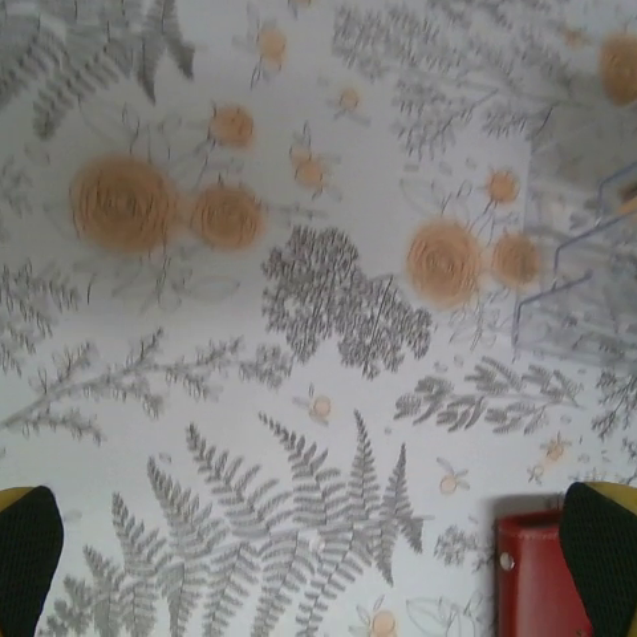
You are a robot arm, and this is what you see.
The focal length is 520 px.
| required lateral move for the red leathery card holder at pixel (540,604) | right |
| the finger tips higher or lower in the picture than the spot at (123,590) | higher |
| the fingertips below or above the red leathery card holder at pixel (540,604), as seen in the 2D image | above |
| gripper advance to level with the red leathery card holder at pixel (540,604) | 0.08 meters |
